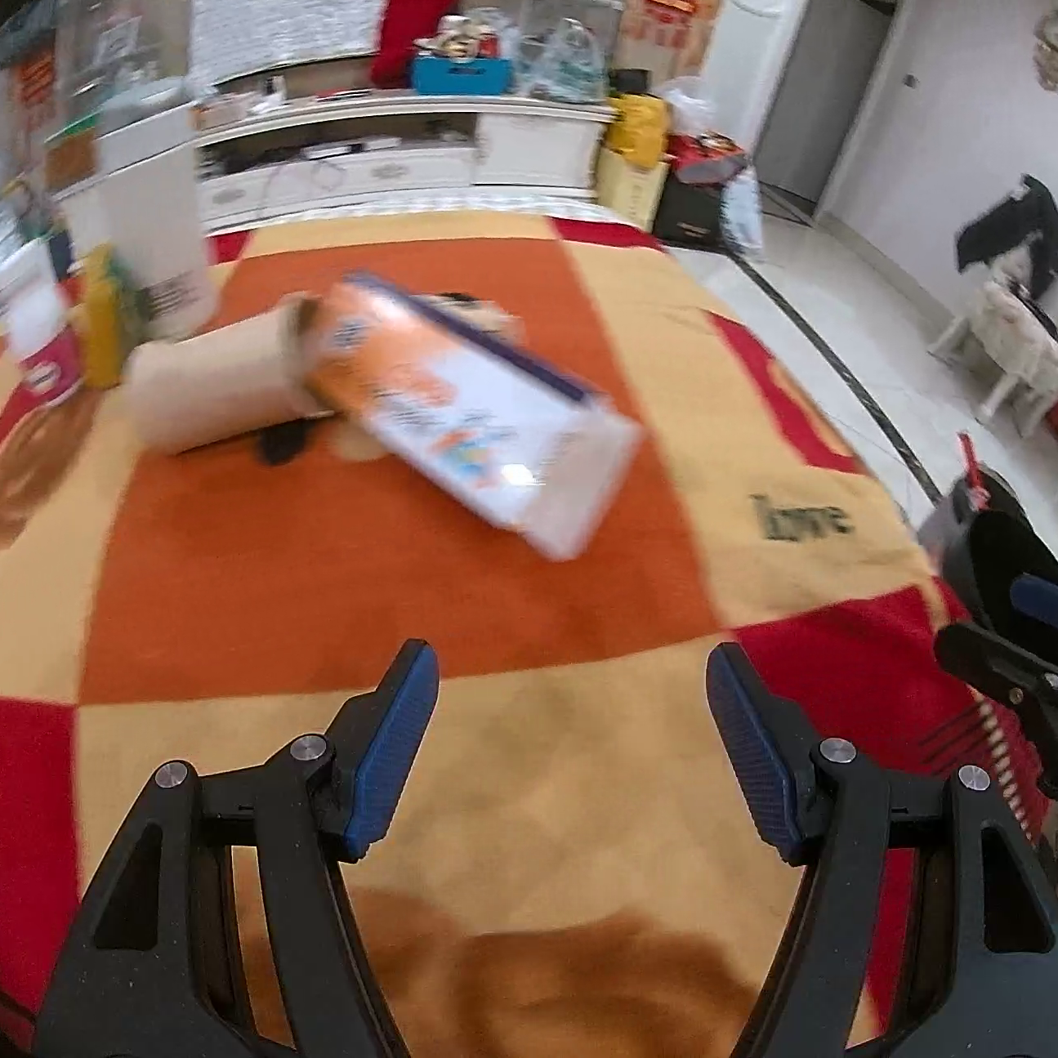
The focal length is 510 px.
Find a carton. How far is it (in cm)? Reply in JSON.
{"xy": [489, 428], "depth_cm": 16.5}
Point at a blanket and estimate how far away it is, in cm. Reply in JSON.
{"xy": [383, 583], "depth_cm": 16.4}
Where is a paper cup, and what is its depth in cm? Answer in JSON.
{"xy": [212, 387], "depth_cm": 14.1}
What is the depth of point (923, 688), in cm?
17.7
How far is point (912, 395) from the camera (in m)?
1.408
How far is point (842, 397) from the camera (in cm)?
124.7
